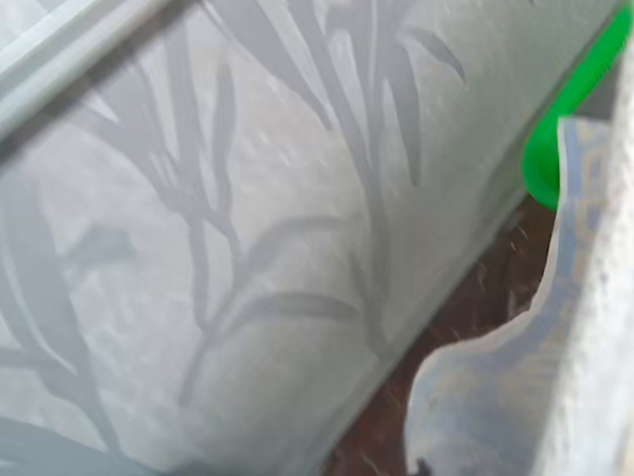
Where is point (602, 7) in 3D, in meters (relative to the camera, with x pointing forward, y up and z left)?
(0.657, 0.272, -0.361)

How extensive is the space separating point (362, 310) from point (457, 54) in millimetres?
265

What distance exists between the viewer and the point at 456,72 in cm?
58.0

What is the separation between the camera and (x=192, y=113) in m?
0.470

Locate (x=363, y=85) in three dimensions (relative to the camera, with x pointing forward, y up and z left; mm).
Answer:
(533, 133, -47)

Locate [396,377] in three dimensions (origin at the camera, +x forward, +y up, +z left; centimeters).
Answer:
(57.7, -12.5, -8.3)

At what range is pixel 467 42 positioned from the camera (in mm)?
575

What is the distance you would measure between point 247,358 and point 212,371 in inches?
1.20

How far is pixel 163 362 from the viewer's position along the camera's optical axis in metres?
0.519

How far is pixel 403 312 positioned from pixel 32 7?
413mm

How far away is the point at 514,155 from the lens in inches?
25.62

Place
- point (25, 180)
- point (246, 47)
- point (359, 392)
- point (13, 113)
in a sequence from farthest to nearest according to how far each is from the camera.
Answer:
point (359, 392), point (246, 47), point (25, 180), point (13, 113)

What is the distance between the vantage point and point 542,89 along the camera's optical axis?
0.645 meters

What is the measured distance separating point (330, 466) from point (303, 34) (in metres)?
0.363

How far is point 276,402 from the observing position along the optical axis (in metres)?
0.584

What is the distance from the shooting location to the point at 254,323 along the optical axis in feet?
1.805

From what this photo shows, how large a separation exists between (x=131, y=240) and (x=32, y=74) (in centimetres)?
13.5

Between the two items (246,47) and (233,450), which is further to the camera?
(233,450)

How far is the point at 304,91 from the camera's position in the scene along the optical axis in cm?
50.7

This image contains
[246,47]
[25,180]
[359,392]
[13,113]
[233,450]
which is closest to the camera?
[13,113]

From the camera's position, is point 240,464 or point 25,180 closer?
point 25,180

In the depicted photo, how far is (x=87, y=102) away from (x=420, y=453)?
39.2 cm

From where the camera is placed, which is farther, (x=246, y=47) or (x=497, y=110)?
(x=497, y=110)
